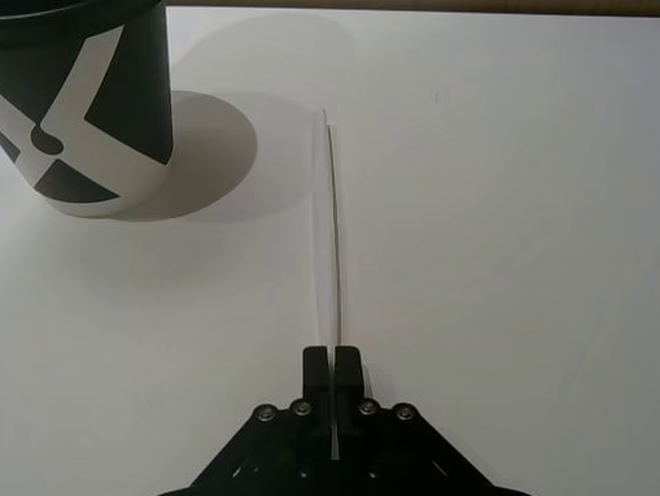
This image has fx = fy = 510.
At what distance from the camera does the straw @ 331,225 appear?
0.218 m.

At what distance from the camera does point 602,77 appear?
0.311 m.

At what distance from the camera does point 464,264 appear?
0.215 m.

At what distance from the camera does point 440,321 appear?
0.197 m.

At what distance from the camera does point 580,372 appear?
0.188 m.

